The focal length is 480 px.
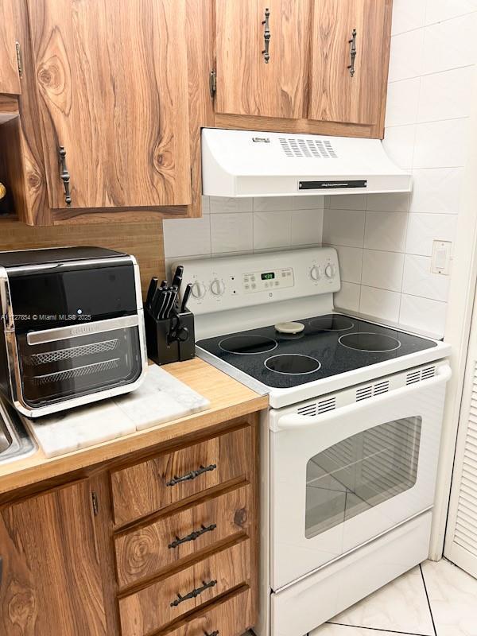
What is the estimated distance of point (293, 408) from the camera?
1350 mm

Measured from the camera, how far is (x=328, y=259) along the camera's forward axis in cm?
207

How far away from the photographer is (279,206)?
78.4 inches

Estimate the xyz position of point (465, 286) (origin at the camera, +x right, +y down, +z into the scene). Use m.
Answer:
(0.77, -0.11, 1.64)

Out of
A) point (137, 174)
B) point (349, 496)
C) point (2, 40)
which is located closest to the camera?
point (2, 40)

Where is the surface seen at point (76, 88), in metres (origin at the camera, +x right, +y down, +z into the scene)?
(-0.40, -0.57, 1.19)

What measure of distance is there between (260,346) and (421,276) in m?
0.65

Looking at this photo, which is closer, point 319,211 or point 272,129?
point 272,129

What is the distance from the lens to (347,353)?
5.38 ft

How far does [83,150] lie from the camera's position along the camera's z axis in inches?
48.3

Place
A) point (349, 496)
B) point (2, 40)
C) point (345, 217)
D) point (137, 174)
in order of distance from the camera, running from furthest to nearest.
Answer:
point (345, 217), point (349, 496), point (137, 174), point (2, 40)

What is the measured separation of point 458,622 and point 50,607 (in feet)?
4.46

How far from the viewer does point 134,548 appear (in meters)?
1.23

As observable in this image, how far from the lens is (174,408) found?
1.21 metres

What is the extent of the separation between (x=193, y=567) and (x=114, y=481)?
40 cm

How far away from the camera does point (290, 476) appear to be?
139 cm

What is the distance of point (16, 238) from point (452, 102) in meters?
1.46

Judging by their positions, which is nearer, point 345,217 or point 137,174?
point 137,174

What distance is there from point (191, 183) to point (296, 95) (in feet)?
1.54

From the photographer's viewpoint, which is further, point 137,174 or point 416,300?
point 416,300

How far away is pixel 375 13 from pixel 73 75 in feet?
3.59

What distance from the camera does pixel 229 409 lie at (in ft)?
4.13

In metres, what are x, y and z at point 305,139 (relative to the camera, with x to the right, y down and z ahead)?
(0.22, -0.59, 1.60)
